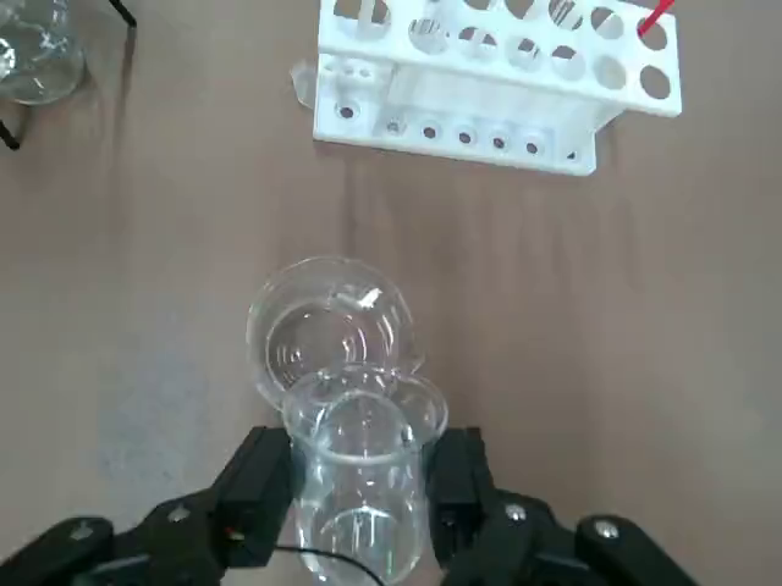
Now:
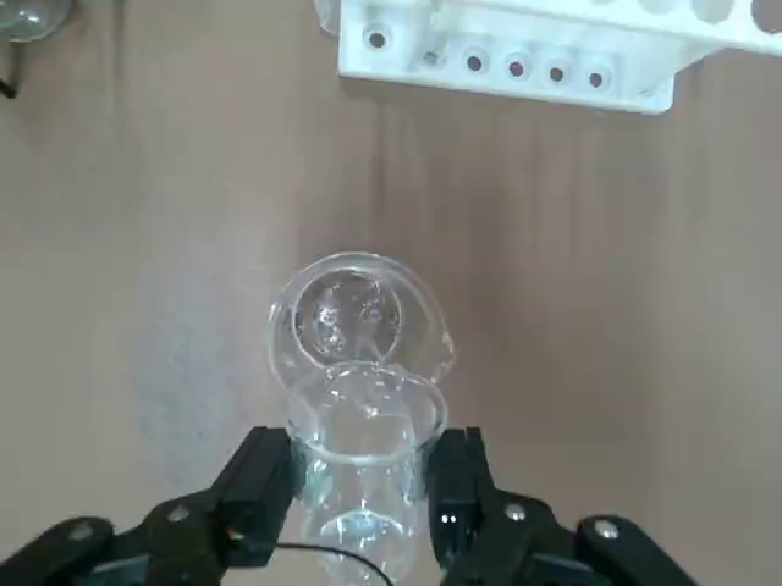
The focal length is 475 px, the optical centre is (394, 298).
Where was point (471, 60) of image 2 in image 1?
[426, 130]
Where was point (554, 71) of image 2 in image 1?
[496, 140]
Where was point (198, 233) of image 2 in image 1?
[178, 270]
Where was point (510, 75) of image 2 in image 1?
[460, 142]
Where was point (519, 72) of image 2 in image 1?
[468, 140]
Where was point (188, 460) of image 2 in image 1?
[149, 504]
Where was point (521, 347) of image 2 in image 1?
[487, 379]
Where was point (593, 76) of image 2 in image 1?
[529, 145]
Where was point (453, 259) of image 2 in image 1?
[419, 296]
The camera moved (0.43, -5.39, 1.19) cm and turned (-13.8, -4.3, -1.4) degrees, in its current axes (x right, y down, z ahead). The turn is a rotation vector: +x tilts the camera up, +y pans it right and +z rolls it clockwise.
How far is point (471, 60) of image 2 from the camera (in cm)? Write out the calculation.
Match in image 1: (426, 130)
Lens distortion: small
Without the rotation = (426, 130) rotated by (13.8, 4.3, 1.4) degrees = (475, -15)
Disparity in y = -15 - 60 = -75 px
Pixels from centre = -15 - 298 = -313 px
Depth = (focal length * move down - pixels from centre * move ahead) / disparity = (475 * (-5.39) - (-313) * 1.19) / (-75) = (-2560.25 - (-372.47)) / (-75) = -2187.78 / (-75) = 29.2 cm
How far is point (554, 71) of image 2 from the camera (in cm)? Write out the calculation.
Match in image 1: (496, 140)
Lens distortion: small
Without the rotation = (496, 140) rotated by (13.8, 4.3, 1.4) degrees = (555, -3)
Disparity in y = -3 - 71 = -74 px
Pixels from centre = -3 - 298 = -301 px
Depth = (focal length * move down - pixels from centre * move ahead) / disparity = (475 * (-5.39) - (-301) * 1.19) / (-74) = (-2560.25 - (-358.19)) / (-74) = -2202.06 / (-74) = 29.8 cm
